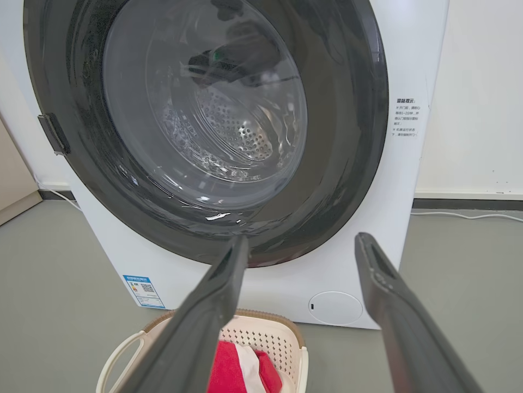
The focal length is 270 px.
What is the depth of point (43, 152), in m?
1.001
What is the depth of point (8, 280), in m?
0.785
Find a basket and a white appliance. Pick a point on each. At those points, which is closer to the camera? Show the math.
Basket: at (257, 329), depth ≈ 47.5 cm
White appliance: at (235, 109), depth ≈ 38.9 cm
Comparison: 38.9 < 47.5
Closer to the camera: white appliance
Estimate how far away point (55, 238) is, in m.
0.953
